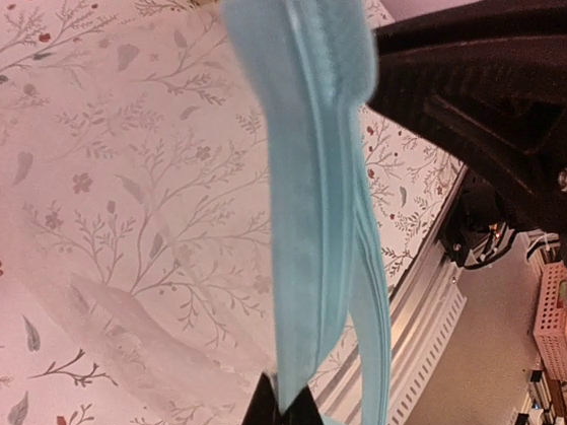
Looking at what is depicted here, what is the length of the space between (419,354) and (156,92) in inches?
15.93

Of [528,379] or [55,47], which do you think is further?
[528,379]

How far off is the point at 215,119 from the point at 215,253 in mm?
119

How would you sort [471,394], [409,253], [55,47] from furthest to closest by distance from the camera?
1. [471,394]
2. [409,253]
3. [55,47]

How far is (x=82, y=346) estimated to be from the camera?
20.6 cm

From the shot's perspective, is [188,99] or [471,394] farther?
[471,394]

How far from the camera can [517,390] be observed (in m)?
0.53

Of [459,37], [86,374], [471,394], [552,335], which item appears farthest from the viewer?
[552,335]

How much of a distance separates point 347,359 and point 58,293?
0.880 feet

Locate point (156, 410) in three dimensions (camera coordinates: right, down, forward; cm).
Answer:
(-9.6, 15.1, 22.2)

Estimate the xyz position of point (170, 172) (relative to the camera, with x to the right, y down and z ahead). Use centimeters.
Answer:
(-9.1, -3.2, 26.8)

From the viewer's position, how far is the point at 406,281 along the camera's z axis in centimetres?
38.8

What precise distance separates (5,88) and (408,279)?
17.83 inches

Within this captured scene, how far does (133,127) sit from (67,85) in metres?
0.07

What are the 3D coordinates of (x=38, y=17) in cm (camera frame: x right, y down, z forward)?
(-21.9, -17.3, 22.0)

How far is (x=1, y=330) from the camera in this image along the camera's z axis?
176mm

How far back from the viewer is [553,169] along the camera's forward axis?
0.260 ft

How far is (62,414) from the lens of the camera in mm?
185

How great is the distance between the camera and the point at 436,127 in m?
0.08

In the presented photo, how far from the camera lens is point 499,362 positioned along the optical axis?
49.1 centimetres

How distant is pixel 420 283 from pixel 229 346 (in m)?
0.25

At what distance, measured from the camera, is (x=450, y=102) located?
3.20 inches
